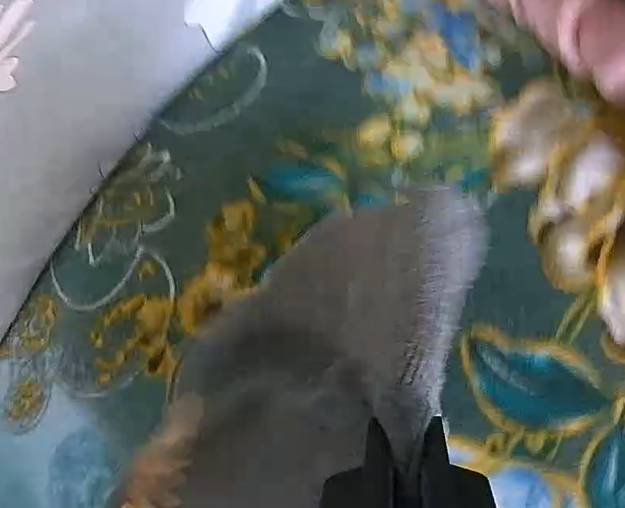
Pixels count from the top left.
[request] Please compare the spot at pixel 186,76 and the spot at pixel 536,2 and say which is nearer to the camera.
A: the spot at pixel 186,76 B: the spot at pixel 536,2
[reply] B: the spot at pixel 536,2
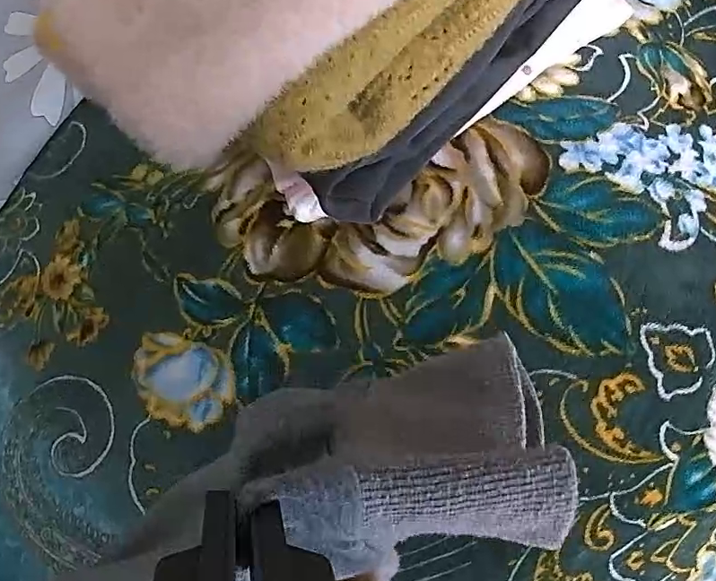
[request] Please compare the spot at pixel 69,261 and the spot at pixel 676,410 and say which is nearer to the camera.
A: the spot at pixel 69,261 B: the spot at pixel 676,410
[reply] B: the spot at pixel 676,410
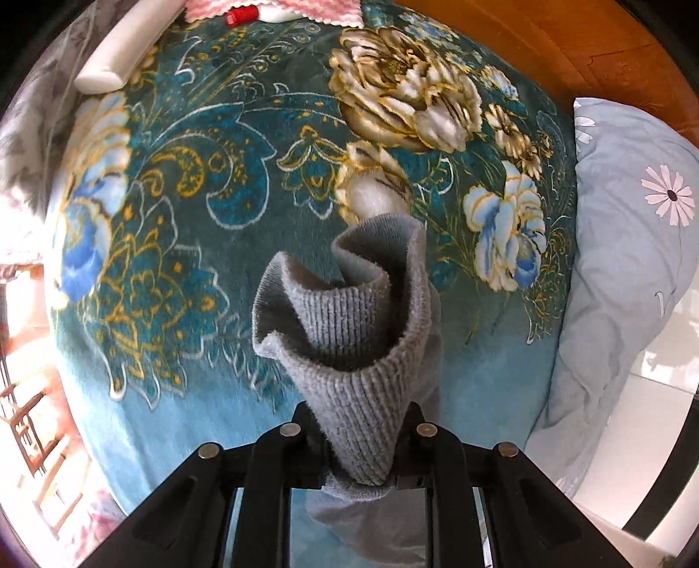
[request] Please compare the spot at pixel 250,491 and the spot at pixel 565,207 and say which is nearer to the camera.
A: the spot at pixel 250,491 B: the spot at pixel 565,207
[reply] A: the spot at pixel 250,491
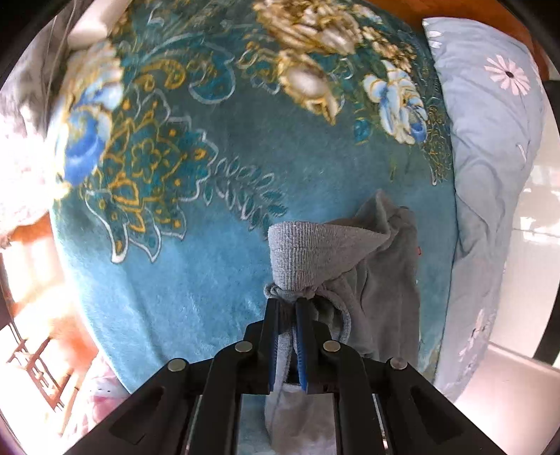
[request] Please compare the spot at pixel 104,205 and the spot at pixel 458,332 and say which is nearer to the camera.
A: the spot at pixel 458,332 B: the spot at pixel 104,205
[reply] B: the spot at pixel 104,205
